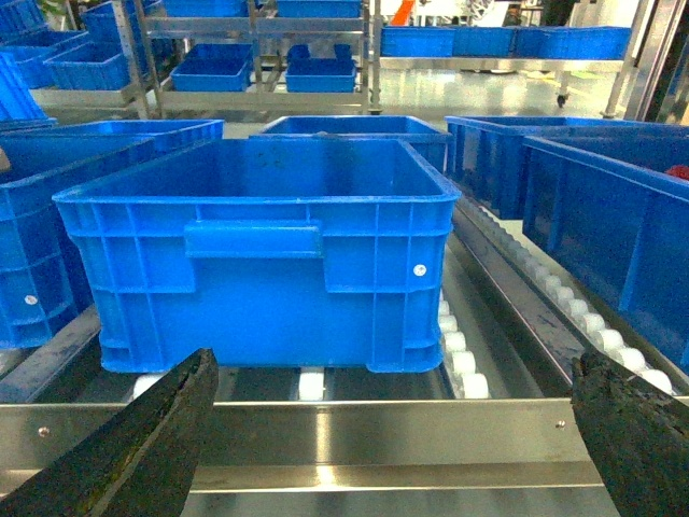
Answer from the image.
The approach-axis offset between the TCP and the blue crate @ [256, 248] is 21.1cm.
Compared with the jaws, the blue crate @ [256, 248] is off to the left.
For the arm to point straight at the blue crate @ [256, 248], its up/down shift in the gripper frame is 8.0cm down.
